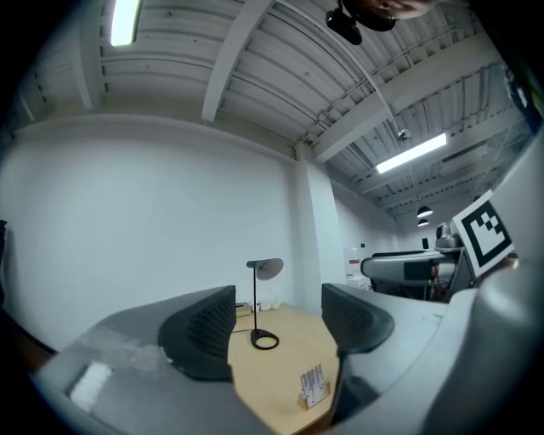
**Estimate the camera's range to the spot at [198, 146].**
I'd say 114.0 centimeters.

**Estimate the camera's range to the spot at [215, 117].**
I'd say 122.1 centimeters.

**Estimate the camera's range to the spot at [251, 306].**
I'd say 95.5 centimeters.

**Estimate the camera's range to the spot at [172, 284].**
I'd say 76.5 centimeters.

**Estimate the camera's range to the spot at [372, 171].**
I'd say 231.7 centimeters.

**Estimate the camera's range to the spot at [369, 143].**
I'd say 168.7 centimeters.

